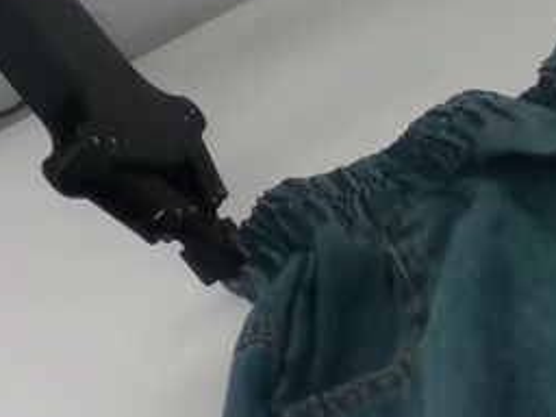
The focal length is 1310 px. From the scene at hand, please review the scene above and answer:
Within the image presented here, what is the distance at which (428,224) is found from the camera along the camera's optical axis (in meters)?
0.501

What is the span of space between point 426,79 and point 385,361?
226 millimetres

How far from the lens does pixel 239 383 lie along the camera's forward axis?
47.0cm

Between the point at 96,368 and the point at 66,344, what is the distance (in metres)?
0.033

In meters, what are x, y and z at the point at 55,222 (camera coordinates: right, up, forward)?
(-0.116, -0.007, 0.704)

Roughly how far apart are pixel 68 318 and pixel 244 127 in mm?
152

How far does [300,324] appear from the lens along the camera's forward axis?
0.482 meters

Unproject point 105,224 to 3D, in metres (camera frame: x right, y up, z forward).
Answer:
(-0.087, -0.008, 0.676)

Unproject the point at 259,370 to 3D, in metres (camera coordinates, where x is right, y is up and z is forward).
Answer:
(-0.006, -0.056, 0.469)

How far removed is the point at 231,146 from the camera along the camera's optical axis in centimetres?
68.8

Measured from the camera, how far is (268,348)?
1.556 feet

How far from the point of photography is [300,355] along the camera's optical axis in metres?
0.473

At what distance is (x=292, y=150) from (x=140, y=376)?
0.525 feet

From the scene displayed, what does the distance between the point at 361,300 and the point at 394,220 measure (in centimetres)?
4.0

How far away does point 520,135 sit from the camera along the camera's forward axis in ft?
1.616

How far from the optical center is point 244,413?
459mm

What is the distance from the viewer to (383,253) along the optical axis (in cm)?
50.4

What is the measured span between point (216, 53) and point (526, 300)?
413mm
